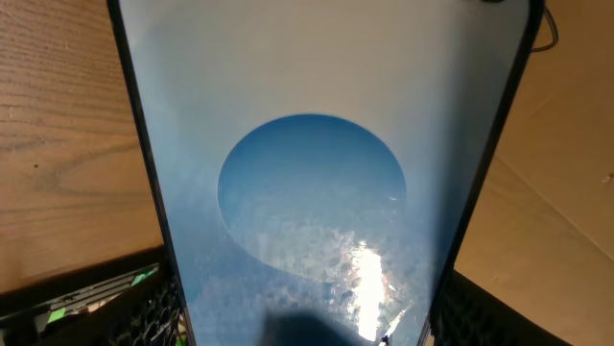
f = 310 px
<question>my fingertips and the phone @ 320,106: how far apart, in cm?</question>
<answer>5.6</answer>
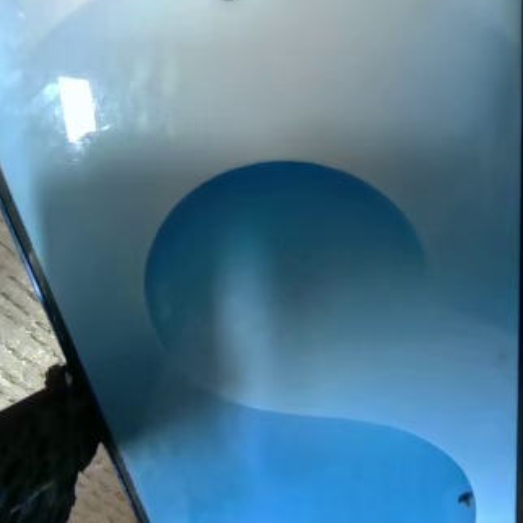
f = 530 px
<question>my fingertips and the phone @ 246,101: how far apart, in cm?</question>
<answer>5.8</answer>
